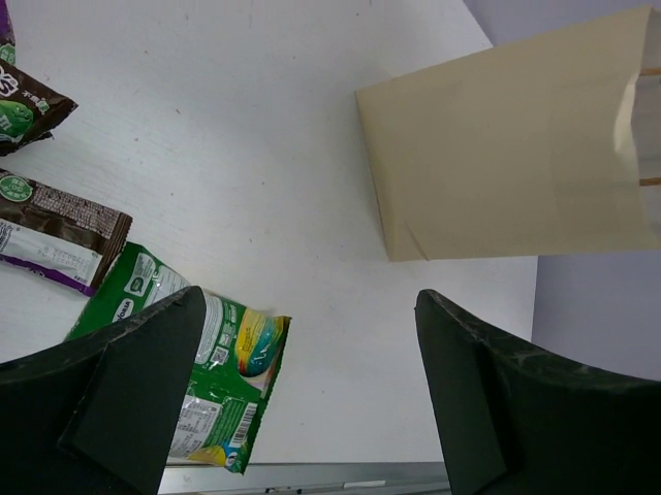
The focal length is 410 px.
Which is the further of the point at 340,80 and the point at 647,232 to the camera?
the point at 340,80

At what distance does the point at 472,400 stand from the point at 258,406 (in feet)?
0.908

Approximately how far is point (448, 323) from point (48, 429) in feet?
0.296

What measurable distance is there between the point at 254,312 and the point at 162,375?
233mm

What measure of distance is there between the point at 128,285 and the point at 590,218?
34.8cm

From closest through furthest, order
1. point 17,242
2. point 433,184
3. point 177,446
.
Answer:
point 17,242, point 177,446, point 433,184

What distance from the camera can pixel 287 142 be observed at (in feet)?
1.306

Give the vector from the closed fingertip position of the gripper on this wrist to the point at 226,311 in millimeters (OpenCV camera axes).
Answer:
(-70, 31, 168)

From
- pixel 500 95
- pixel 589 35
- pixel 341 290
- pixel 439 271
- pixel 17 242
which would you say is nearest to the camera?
pixel 17 242

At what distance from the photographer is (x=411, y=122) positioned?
0.425 metres

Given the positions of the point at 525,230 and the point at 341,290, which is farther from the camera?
the point at 341,290

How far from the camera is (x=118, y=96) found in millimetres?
293

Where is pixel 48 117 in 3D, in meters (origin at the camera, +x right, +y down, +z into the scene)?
(-0.162, -0.079, 0.237)

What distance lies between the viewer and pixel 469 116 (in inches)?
14.99

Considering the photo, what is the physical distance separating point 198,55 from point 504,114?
0.270 metres

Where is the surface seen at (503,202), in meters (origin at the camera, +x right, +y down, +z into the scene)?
(0.161, -0.043, 0.360)

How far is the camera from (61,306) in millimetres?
265

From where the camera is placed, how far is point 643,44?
11.78 inches

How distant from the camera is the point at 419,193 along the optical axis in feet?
1.404

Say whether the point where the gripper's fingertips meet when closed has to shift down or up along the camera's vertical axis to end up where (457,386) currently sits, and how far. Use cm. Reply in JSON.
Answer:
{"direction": "down", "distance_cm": 1.7}

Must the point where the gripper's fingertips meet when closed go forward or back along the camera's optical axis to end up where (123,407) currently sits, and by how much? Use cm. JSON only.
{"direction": "back", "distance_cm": 5.8}

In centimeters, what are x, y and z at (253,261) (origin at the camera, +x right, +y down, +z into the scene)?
(-6.2, 0.9, 36.7)

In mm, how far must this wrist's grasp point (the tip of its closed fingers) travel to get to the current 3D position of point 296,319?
254

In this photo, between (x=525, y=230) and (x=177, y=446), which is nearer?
(x=177, y=446)

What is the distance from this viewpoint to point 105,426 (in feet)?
0.276

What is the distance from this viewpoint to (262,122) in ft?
1.241

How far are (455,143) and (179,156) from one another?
9.96 inches
